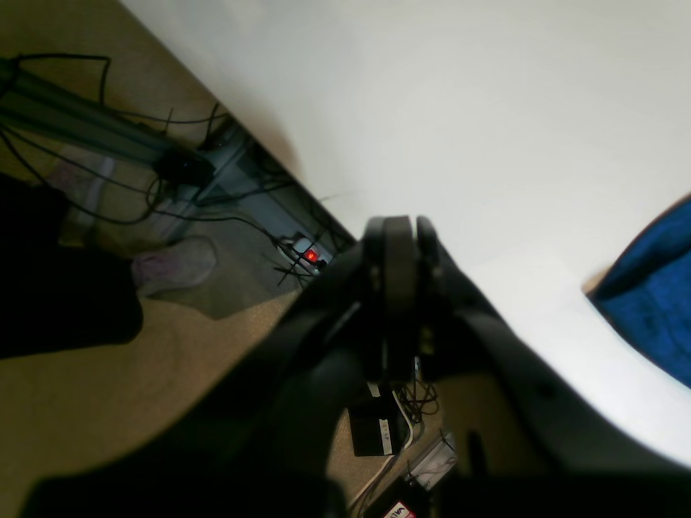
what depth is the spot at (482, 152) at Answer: The distance from the camera to the spot at (482, 152) is 17.3 centimetres.
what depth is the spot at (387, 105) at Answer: The distance from the camera to the spot at (387, 105) is 18.0 centimetres.
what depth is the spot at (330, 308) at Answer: The distance from the camera to the spot at (330, 308) is 7.9 centimetres.
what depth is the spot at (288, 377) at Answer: The distance from the camera to the spot at (288, 377) is 6.4 centimetres.
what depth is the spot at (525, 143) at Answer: The distance from the camera to the spot at (525, 143) is 17.0 centimetres.
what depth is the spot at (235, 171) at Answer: The distance from the camera to the spot at (235, 171) is 88.2 centimetres.
